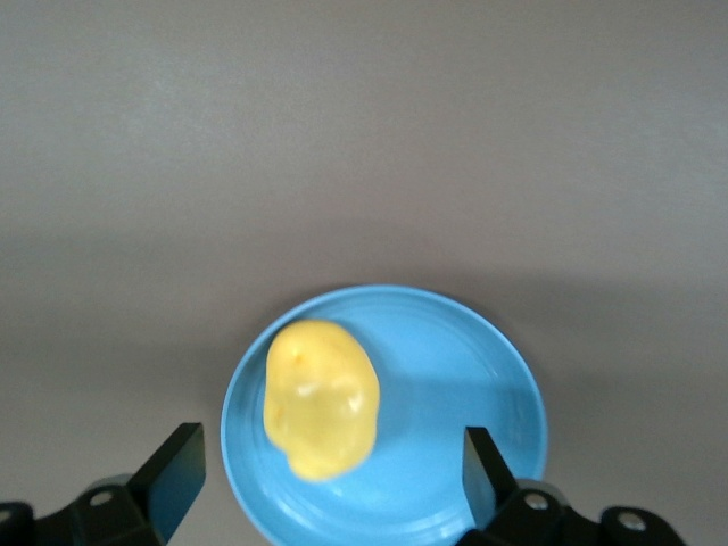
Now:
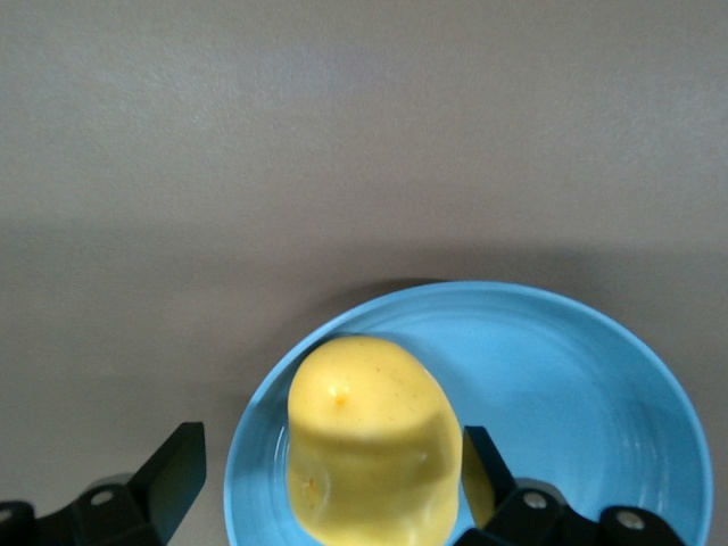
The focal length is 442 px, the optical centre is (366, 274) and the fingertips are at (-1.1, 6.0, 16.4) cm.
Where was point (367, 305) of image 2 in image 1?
[323, 298]
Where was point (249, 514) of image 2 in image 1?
[237, 441]
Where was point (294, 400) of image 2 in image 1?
[269, 359]
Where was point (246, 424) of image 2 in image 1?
[237, 378]
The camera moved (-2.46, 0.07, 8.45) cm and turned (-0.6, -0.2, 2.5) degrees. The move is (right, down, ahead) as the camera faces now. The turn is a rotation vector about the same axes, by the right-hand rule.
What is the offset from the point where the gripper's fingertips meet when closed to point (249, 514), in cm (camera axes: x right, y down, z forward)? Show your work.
Same point in image 1: (237, 441)
Lens distortion: small
Corrected for the turn = (237, 441) rotated by (0.6, 0.2, -2.5) degrees = (246, 441)
Disparity in y = 441 - 514 = -73 px
Pixels from centre = 441 - 274 = 167 px
Depth = (focal length * move down - pixels from centre * move ahead) / disparity = (442 * 0.07 - 167 * 8.45) / (-73) = (30.94 - 1411.15) / (-73) = -1380.21 / (-73) = 18.9 cm
Right of the camera ≈ -5.1 cm
Down from the camera ≈ 10.4 cm
From the fingertips = (right, down, depth) - fingertips = (-5.1, 10.4, 18.9) - (-1.1, 6.0, 16.4) = (-4.0, 4.4, 2.5) cm
Would closing now pinch that exact spot? no
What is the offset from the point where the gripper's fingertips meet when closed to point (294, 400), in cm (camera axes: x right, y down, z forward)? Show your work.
Same point in image 1: (269, 359)
Lens distortion: small
Corrected for the turn = (269, 359) rotated by (0.6, 0.2, -2.5) degrees = (274, 358)
Disparity in y = 358 - 400 = -42 px
Pixels from centre = 358 - 274 = 84 px
Depth = (focal length * move down - pixels from centre * move ahead) / disparity = (442 * 0.07 - 84 * 8.45) / (-42) = (30.94 - 709.8) / (-42) = -678.86 / (-42) = 16.2 cm
Right of the camera = (x - centre x) * depth / focal length = (294 - 366) * 16.2 / 442 = -2.6 cm
Down from the camera = (y - centre y) * depth / focal length = (400 - 274) * 16.2 / 442 = 4.6 cm
From the fingertips = (right, down, depth) - fingertips = (-2.6, 4.6, 16.2) - (-1.1, 6.0, 16.4) = (-1.5, -1.4, -0.2) cm
Would closing now pinch that exact spot? maybe
